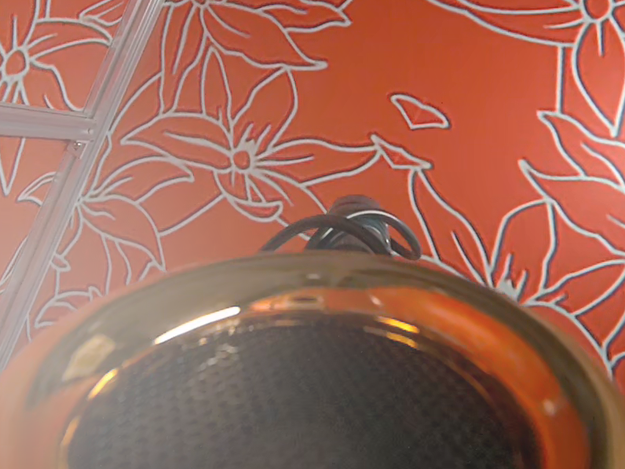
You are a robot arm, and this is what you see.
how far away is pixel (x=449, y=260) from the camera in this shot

Approximately 743 mm

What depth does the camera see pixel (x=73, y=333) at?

Approximately 88 mm

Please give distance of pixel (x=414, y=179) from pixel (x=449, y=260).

Approximately 113 mm

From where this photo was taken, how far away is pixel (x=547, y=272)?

Approximately 721 mm

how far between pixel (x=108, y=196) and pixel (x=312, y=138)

Approximately 338 mm

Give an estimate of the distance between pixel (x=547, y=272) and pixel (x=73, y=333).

Approximately 723 mm

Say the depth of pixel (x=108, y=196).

Approximately 830 mm

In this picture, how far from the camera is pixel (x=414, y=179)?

Approximately 737 mm

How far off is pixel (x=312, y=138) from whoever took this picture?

Approximately 757 mm

